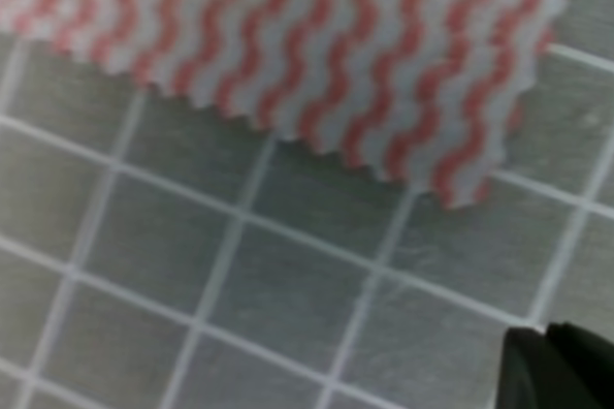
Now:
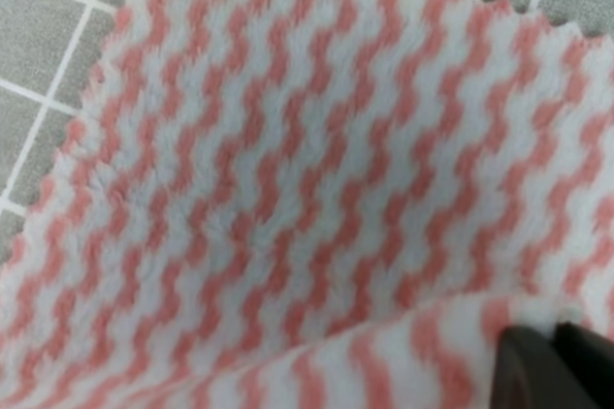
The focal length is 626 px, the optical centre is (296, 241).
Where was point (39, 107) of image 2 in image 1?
out of view
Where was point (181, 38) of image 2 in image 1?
out of view
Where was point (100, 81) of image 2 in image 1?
out of view
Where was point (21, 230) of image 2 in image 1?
out of view
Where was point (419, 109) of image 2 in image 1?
out of view
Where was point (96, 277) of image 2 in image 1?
out of view
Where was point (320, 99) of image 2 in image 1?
out of view
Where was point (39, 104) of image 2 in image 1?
out of view
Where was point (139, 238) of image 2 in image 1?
out of view
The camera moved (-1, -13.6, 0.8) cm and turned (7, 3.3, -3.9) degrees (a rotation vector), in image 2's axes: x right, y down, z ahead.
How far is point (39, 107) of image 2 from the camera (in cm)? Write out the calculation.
Same point in image 1: out of view, so can't triangulate
Depth ≈ 22.4 cm
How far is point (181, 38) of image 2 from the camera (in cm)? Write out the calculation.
Same point in image 1: out of view, so can't triangulate
Depth ≈ 22.0 cm
